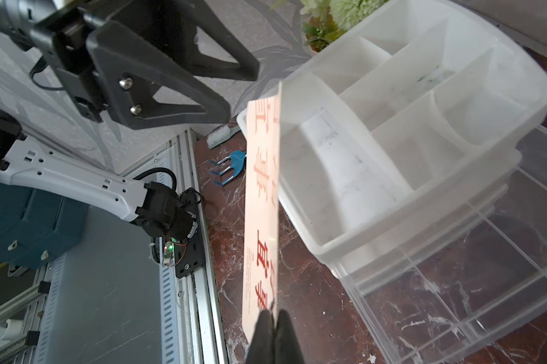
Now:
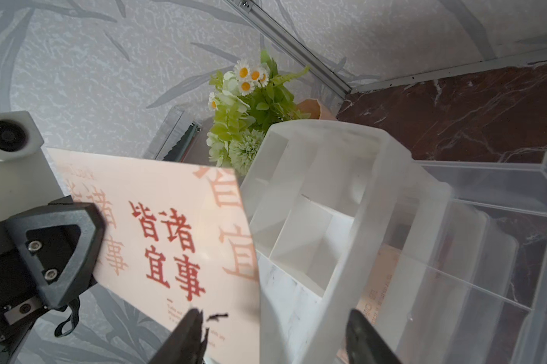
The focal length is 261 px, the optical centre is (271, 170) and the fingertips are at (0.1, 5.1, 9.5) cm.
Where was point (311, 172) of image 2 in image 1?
[452, 78]
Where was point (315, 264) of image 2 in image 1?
[393, 156]
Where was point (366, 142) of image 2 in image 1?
[525, 85]
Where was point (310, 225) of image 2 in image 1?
[413, 123]
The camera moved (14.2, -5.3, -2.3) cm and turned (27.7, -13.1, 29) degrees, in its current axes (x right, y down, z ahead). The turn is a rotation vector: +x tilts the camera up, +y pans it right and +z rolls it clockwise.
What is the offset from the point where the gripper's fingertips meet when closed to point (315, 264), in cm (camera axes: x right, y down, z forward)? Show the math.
Match in image 1: (393, 156)
Lens distortion: small
Corrected for the turn = (393, 156) rotated by (-27.7, 13.1, -29) degrees = (487, 202)
Disparity in x = 487 - 315 = 172 px
Pixels from centre = 487 - 271 = 216 px
Depth = (focal length × move right - pixels from centre × move ahead) / disparity = (261 × 14.2 - 216 × (-2.3)) / 172 = (3706.2 - (-496.8)) / 172 = 4203 / 172 = 24.4 cm
Right of the camera ≈ 4.1 cm
Down from the camera ≈ 8.2 cm
Offset = (right, down, depth) - fingertips = (4.1, 8.2, 24.4) - (0.1, 5.1, 9.5) = (4.0, 3.1, 14.9) cm
If I closed now, would that point be between the fingertips? no
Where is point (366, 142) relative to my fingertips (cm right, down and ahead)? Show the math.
Match in image 1: (525, 85)
Lens distortion: small
Corrected for the turn = (525, 85) rotated by (-27.7, 13.1, -29) degrees = (556, 68)
Disparity in x = 556 - 366 = 190 px
Pixels from centre = 556 - 271 = 285 px
Depth = (focal length × move right - pixels from centre × move ahead) / disparity = (261 × 14.2 - 285 × (-2.3)) / 190 = (3706.2 - (-655.5)) / 190 = 4361.7 / 190 = 23.0 cm
Right of the camera ≈ 8.4 cm
Down from the camera ≈ -2.3 cm
Offset = (right, down, depth) - fingertips = (8.4, -2.3, 23.0) - (0.1, 5.1, 9.5) = (8.3, -7.4, 13.5) cm
If I closed now, would that point be between the fingertips? no
